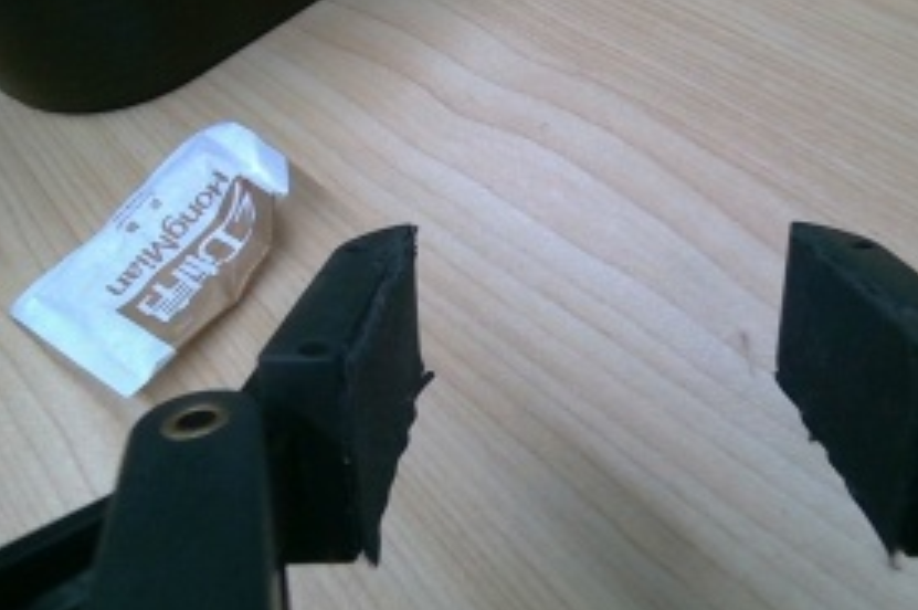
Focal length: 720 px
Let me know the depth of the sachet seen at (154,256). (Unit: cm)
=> 16.8
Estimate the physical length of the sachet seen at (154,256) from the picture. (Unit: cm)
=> 6.5
